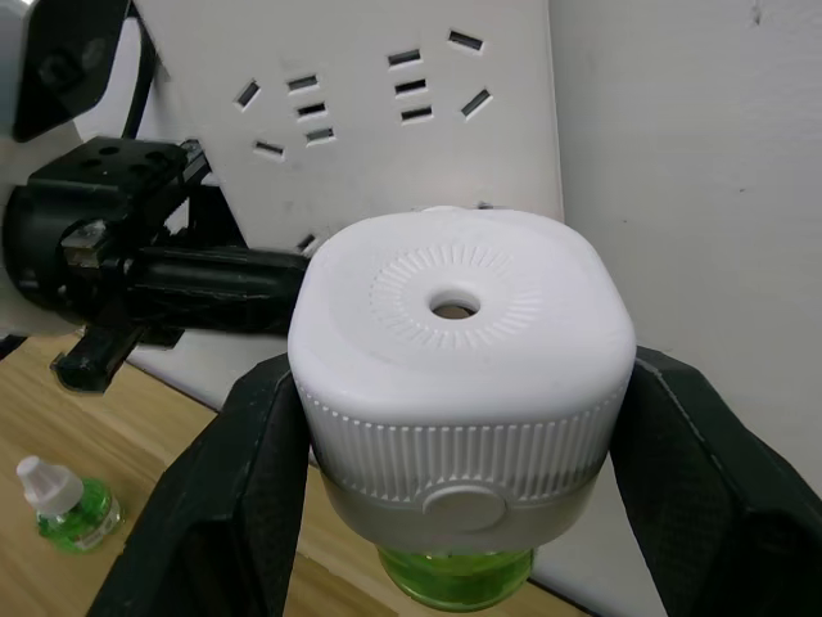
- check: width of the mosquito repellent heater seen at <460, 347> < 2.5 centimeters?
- No.
